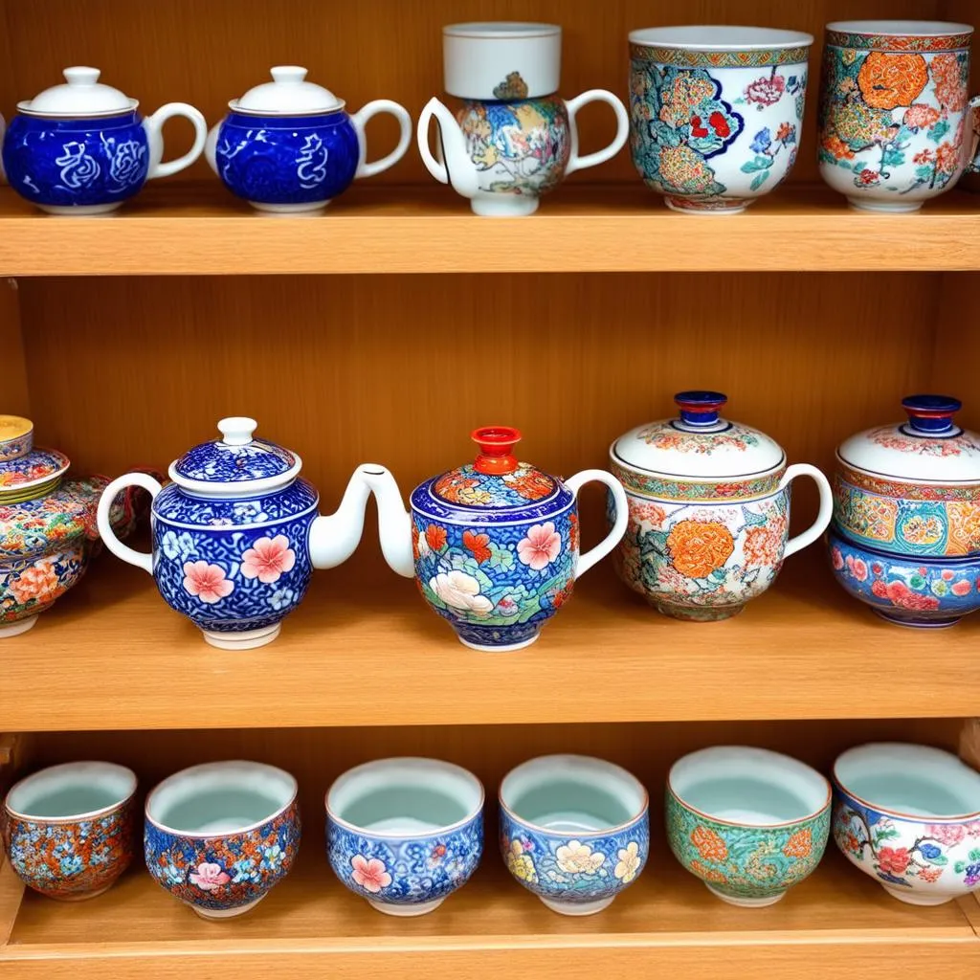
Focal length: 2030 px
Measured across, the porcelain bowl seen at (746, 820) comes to nine centimetres.
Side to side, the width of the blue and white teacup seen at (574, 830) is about nine centimetres.
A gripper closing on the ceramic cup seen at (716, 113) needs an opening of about ten centimetres.
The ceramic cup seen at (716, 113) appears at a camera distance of one hundred centimetres.
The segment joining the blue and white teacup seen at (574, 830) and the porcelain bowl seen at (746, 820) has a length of ten centimetres.
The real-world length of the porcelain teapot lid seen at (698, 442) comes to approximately nine centimetres.
